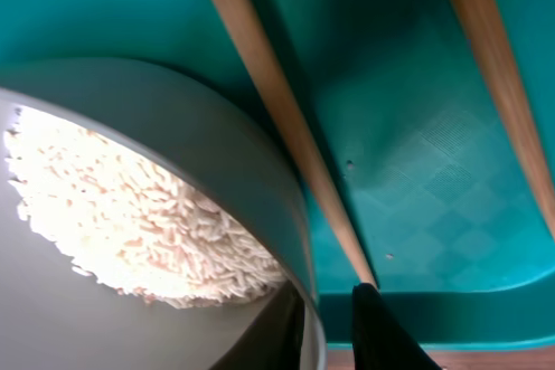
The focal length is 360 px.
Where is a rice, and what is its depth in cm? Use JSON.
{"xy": [147, 236], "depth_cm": 11.1}
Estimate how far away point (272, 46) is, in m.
0.088
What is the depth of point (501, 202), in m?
0.109
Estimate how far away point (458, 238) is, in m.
0.120
